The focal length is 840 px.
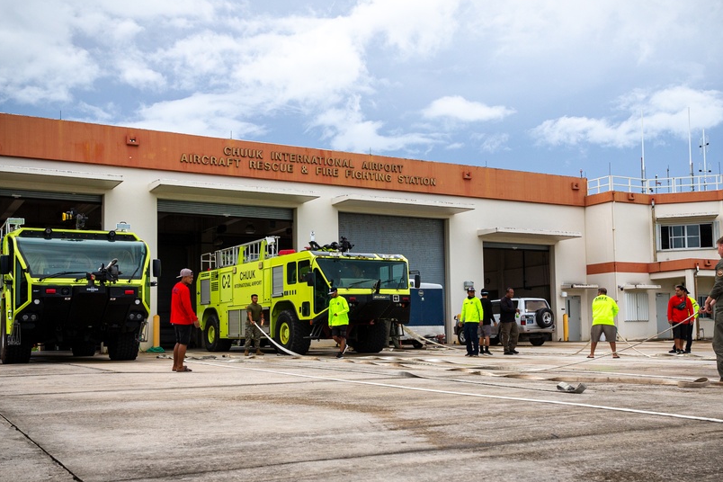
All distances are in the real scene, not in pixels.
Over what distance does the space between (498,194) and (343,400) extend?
2844 centimetres

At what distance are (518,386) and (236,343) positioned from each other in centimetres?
1750

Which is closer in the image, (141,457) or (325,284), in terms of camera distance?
(141,457)

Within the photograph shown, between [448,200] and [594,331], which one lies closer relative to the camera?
[594,331]

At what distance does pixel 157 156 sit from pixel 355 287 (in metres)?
11.0

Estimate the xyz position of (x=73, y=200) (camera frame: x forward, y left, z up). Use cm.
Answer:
(2742, 924, 129)

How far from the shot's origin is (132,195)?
91.8 feet

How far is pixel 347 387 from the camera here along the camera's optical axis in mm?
9730

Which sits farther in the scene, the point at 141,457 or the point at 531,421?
the point at 531,421

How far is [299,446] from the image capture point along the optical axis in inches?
207

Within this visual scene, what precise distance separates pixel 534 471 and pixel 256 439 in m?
2.02

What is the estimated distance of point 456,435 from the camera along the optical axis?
563 centimetres

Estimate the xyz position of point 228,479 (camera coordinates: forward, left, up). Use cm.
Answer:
(426, 66, -120)

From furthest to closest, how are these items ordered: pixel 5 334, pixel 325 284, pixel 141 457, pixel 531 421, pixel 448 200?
pixel 448 200 > pixel 325 284 > pixel 5 334 > pixel 531 421 > pixel 141 457

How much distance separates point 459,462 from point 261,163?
2647 cm

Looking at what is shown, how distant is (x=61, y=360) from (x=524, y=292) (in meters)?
26.9

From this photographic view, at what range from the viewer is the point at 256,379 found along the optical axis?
11207 millimetres

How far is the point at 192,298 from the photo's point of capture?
2964 centimetres

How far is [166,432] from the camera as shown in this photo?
5.97 m

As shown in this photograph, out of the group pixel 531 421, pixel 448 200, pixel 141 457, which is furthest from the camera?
pixel 448 200

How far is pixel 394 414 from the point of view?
6.87 metres

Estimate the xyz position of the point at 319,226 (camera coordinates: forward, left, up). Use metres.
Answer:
(31.09, 1.53, 0.55)

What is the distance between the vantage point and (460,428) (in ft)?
19.6
